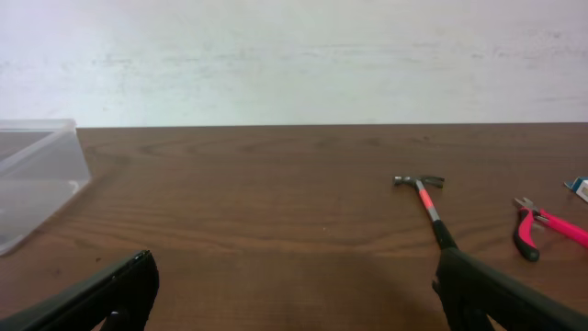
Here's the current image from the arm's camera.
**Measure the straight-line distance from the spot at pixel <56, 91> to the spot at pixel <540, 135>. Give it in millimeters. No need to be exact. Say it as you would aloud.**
nine hundred forty-eight millimetres

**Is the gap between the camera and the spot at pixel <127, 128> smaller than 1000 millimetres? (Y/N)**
Y

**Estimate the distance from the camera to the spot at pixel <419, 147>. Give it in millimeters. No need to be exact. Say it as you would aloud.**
five hundred twelve millimetres

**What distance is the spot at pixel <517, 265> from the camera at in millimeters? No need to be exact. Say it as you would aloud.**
two hundred ninety-five millimetres

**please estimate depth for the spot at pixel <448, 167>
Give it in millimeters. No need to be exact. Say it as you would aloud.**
four hundred fifty-four millimetres

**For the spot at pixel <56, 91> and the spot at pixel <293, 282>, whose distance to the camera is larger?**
the spot at pixel <56, 91>

